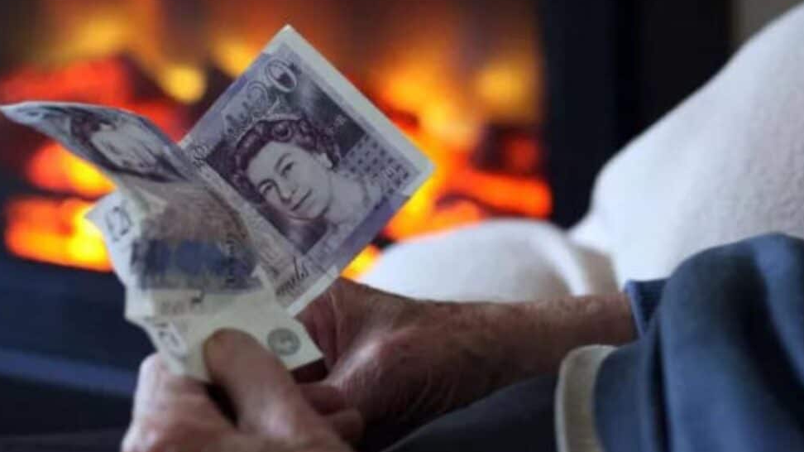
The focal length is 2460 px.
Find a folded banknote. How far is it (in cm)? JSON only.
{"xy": [241, 199], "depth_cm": 95.9}
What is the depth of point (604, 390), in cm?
86.8
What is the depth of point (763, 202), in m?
1.076
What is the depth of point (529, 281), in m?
1.189
